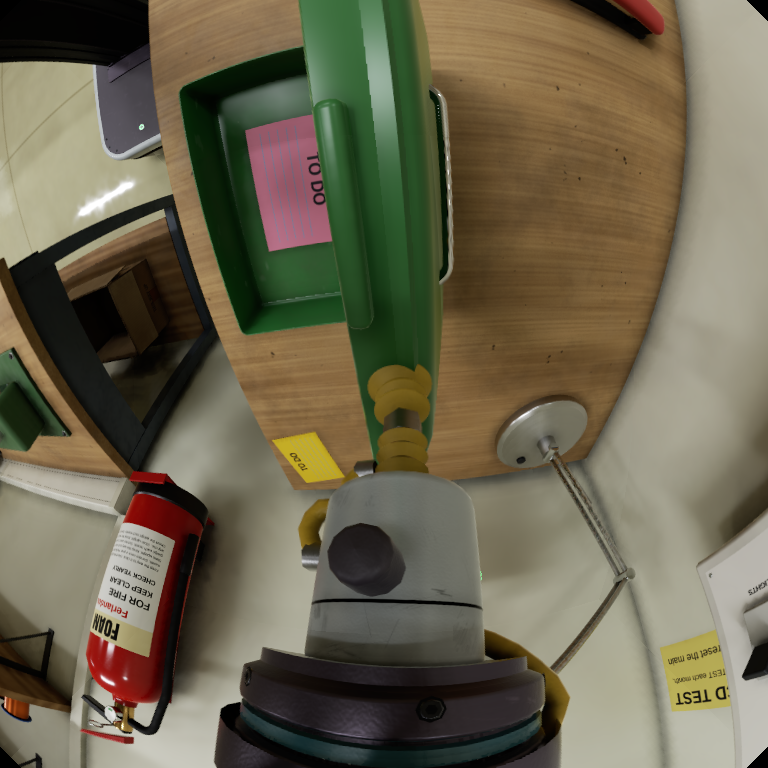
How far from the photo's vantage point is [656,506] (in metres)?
0.336

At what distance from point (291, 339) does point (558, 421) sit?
407mm

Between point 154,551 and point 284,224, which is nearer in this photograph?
point 284,224

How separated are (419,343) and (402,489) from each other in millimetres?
59

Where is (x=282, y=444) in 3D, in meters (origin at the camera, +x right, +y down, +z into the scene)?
(-0.161, 0.096, 0.481)

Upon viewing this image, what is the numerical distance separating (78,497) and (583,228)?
1.150m

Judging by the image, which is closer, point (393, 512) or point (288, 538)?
point (393, 512)

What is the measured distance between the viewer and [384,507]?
63 millimetres

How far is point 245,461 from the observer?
26.31 inches

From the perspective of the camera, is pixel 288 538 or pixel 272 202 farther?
pixel 288 538

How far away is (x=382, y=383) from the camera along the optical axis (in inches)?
4.59

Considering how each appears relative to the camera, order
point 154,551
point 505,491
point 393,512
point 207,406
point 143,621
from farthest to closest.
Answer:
point 207,406 → point 505,491 → point 154,551 → point 143,621 → point 393,512

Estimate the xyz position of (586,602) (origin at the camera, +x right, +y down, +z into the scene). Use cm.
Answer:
(33.6, 36.2, 36.4)

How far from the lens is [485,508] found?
0.539 metres

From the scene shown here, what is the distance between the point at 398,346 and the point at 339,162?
0.063 metres

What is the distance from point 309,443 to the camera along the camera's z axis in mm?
480

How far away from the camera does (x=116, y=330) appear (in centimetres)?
105.6

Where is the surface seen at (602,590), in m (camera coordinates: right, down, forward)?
(0.373, 0.352, 0.371)

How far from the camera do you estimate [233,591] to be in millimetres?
437

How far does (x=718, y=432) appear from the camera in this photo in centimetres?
22.8

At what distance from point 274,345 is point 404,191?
12.65 inches

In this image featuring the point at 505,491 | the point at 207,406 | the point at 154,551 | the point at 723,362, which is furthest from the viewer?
the point at 207,406

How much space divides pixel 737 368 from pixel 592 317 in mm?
208
